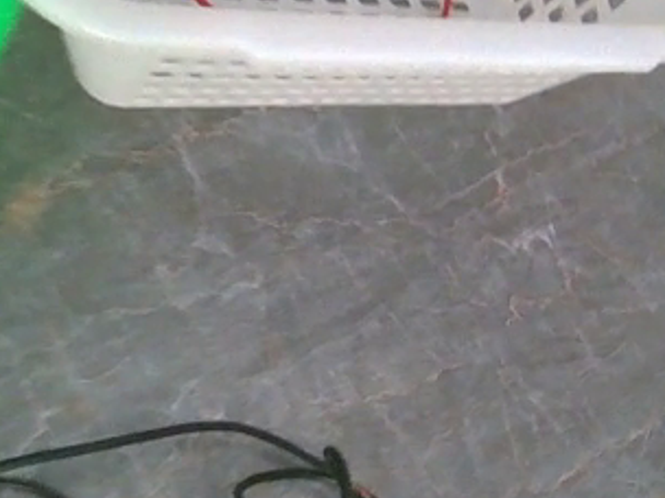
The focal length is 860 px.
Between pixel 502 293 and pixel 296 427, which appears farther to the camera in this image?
pixel 502 293

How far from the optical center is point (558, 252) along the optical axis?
372 mm

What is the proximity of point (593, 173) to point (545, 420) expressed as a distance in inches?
4.81

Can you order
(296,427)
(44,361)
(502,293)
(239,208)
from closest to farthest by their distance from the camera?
(44,361)
(296,427)
(239,208)
(502,293)

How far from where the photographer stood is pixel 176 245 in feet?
1.006

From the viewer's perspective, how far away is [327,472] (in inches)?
11.69

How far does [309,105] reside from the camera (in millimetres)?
350

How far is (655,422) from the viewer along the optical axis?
1.177 feet

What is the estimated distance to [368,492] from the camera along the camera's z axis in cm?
30.1

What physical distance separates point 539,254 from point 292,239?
0.366ft

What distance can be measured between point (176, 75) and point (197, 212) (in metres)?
0.060

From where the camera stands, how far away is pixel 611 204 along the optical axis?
0.393 metres

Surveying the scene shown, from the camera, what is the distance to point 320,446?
0.301 m

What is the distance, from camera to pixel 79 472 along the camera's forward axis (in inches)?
10.54

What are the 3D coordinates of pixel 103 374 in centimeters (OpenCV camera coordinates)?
(-7.5, 4.1, 28.1)

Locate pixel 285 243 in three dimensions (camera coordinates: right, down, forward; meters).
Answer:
(-0.018, -0.002, 0.324)

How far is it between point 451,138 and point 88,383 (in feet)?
0.606

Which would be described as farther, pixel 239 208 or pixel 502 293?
pixel 502 293

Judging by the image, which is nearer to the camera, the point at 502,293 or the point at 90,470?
the point at 90,470

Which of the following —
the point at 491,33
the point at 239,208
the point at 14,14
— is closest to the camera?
the point at 14,14

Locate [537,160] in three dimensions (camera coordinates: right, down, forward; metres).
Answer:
(0.091, -0.040, 0.386)

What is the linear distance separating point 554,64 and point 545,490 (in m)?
0.162

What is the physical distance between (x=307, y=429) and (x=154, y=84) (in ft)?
0.423
